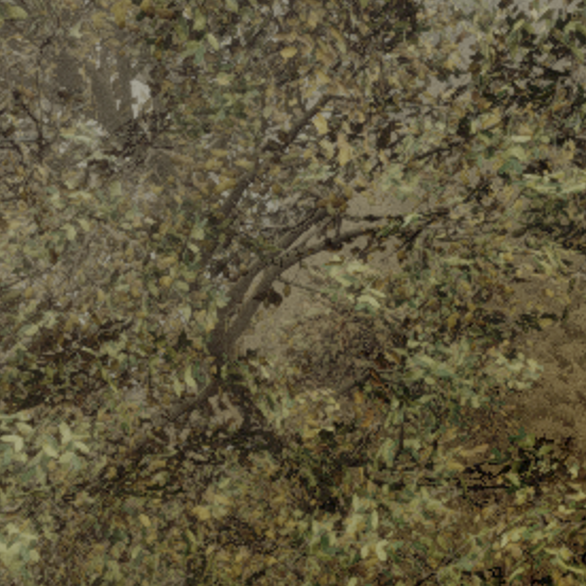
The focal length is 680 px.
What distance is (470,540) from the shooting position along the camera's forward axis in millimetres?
8503

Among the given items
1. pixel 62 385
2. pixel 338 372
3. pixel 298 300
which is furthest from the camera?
pixel 298 300

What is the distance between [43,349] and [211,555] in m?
2.91

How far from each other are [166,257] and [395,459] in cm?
537

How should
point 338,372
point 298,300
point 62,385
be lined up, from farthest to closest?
point 298,300 > point 338,372 > point 62,385

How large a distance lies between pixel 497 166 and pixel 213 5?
3.21 meters

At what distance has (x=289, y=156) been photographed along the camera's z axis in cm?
752

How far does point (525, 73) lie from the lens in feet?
22.2

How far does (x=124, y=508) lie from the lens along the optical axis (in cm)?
760

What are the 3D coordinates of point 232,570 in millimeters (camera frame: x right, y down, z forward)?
(-693, 2726, 7543)

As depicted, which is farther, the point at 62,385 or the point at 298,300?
the point at 298,300

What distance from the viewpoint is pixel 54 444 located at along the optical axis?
18.9 ft

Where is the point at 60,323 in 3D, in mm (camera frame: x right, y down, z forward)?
(-2700, 301, 7706)

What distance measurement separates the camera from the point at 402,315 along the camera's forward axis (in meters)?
14.0

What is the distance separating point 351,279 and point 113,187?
8.81 feet

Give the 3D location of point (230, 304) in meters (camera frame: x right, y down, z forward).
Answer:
(-0.98, 0.09, 10.08)

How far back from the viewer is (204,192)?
284 inches

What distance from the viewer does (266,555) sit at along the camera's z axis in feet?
26.1

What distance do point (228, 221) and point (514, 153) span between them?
3351 mm

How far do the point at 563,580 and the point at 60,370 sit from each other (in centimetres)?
573

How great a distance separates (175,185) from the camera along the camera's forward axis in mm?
8706

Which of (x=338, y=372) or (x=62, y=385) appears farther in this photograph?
(x=338, y=372)
